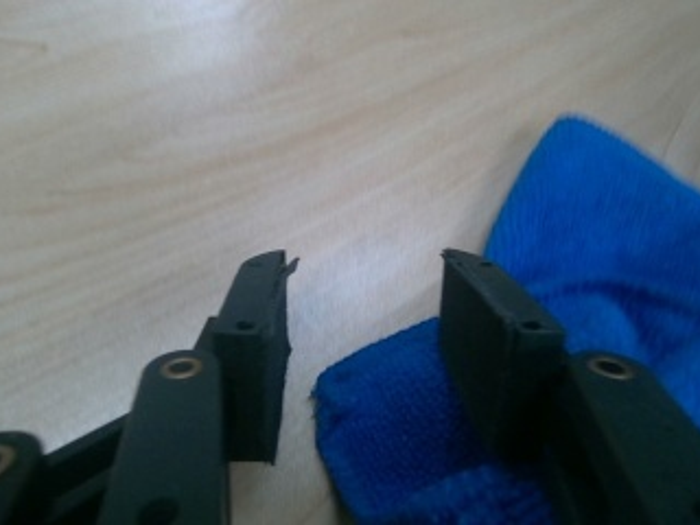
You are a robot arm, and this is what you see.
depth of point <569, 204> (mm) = 135
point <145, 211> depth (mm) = 124
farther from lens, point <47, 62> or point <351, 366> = point <47, 62>
